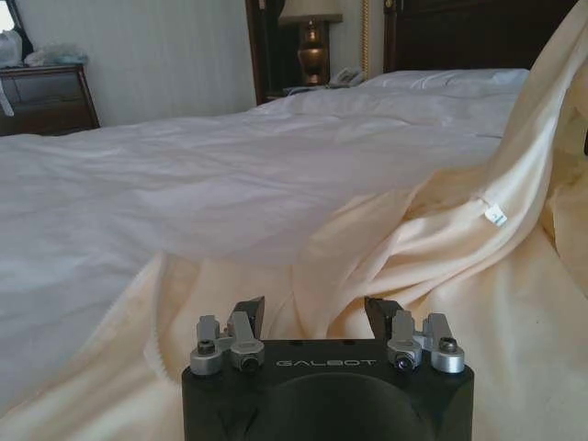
How far away from the viewer does the surface at <148, 222> sit? Use meters.
Answer: Its depth is about 0.485 meters.
Locate any cloth with one point.
Answer: <413, 258>
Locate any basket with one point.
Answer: I can't find the basket in this picture.
